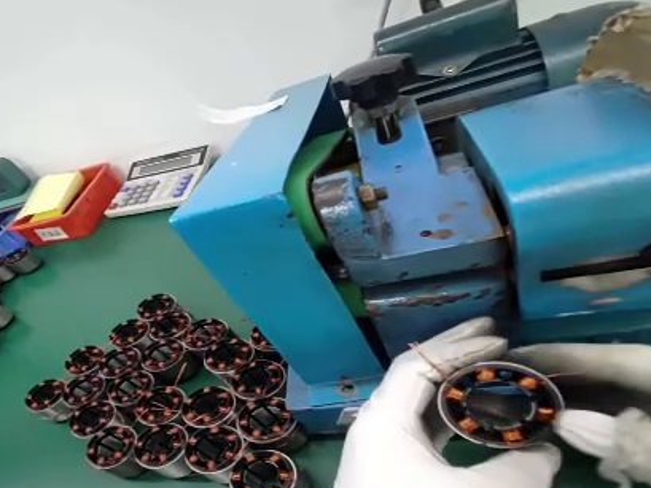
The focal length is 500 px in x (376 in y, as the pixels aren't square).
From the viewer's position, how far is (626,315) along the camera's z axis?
30.6 centimetres

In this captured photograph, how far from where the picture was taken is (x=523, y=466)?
191 millimetres

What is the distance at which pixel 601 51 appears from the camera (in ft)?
1.03

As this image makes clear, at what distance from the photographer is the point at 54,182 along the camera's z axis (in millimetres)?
825

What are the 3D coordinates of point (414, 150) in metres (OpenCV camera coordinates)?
(0.045, -0.065, 0.307)

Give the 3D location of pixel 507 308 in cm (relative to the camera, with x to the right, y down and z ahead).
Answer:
(8.7, 4.4, 26.6)

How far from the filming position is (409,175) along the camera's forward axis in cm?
28.9

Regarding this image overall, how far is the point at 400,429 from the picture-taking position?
0.20 m

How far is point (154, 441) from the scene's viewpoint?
1.077 feet

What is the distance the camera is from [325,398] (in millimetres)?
308

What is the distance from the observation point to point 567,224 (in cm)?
22.0

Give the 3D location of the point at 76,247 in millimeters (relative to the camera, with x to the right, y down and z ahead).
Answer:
(-407, 2, 775)

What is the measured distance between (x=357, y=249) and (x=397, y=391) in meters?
0.08
